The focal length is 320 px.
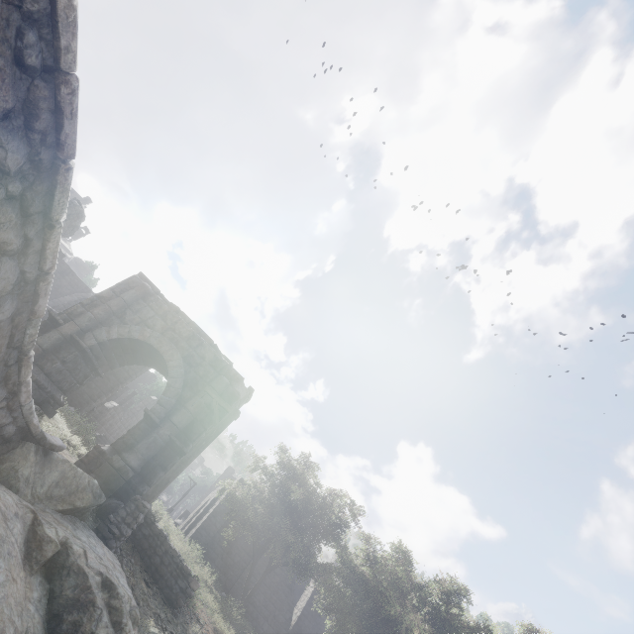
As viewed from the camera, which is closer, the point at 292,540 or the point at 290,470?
the point at 292,540

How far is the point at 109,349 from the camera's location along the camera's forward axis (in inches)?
523

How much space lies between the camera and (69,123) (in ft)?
8.76

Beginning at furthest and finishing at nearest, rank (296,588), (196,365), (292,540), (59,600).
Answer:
(296,588)
(292,540)
(196,365)
(59,600)

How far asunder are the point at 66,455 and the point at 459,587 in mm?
17712

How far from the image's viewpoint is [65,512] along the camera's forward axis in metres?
6.30

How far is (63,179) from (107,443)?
23.8 meters

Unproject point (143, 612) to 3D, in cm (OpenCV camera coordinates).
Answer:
(-452, 768, 823)

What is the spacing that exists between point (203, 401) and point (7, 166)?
11.1m

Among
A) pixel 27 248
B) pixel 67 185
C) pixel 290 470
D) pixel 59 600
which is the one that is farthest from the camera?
pixel 290 470

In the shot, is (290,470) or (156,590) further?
(290,470)

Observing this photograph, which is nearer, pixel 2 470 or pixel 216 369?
pixel 2 470

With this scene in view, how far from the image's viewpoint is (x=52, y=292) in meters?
31.9

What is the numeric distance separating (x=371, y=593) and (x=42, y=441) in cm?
1587

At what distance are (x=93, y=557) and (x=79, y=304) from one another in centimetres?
1051

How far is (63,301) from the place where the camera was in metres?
27.0

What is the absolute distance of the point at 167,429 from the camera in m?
11.6

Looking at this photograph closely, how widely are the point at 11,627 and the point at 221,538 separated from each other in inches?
961

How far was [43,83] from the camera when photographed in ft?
7.85

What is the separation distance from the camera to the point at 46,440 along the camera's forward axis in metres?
6.52

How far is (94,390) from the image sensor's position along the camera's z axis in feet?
69.3

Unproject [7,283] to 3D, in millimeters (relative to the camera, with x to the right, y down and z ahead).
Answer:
(-3284, -352, 3363)

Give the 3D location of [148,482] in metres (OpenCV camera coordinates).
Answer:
(-5.74, 5.64, 10.77)
